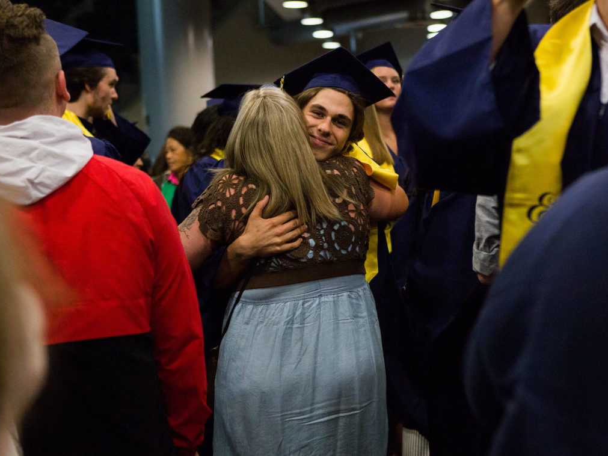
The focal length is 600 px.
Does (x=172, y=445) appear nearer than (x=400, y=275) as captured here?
Yes

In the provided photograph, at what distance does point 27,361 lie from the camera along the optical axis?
599 millimetres

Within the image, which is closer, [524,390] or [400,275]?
[524,390]

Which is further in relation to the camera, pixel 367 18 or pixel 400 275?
pixel 367 18

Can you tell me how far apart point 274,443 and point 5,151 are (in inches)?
42.5

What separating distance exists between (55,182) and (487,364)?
3.51 feet

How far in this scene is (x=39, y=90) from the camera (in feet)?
4.66

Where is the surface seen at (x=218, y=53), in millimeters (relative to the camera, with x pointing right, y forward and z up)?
(-1539, 10755, 3136)

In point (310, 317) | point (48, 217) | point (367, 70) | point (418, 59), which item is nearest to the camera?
point (418, 59)

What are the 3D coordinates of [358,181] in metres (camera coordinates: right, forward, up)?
(0.18, 2.02, 0.16)

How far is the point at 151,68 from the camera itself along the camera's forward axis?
6.79 metres

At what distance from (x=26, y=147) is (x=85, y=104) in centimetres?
171

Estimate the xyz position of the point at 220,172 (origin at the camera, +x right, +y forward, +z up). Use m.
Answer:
(-0.27, 1.93, 0.18)

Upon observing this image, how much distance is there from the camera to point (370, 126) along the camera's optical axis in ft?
10.3

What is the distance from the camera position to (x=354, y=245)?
1.89 m

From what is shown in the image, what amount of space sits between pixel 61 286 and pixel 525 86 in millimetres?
929

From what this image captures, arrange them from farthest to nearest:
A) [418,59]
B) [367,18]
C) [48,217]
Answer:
[367,18]
[48,217]
[418,59]

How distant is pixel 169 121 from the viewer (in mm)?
6837

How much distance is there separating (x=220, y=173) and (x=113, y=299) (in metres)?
0.65

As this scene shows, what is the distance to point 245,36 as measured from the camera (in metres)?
10.9

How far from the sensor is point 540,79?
108cm

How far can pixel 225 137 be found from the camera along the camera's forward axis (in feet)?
10.2

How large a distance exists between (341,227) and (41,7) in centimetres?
784
